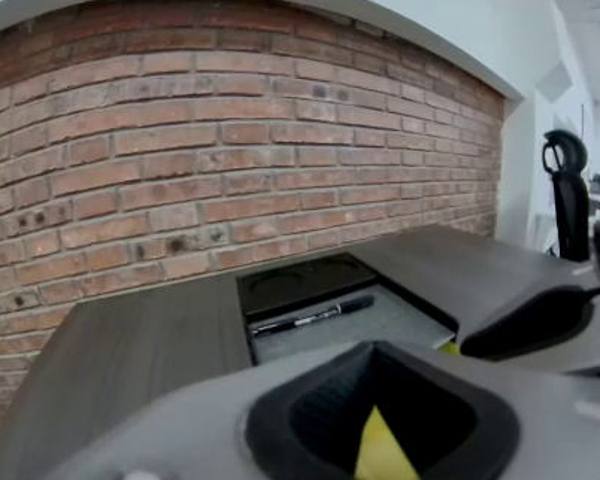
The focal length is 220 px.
Input: What's the camera depth reading for the black office chair, in cm? Leave out the unit.
Output: 46.3
Input: quick check: point (279, 197) or the red-brick wall at (175, 154) closer to cam?
Output: red-brick wall at (175, 154)
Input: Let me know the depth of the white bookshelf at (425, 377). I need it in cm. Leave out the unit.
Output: Not found.
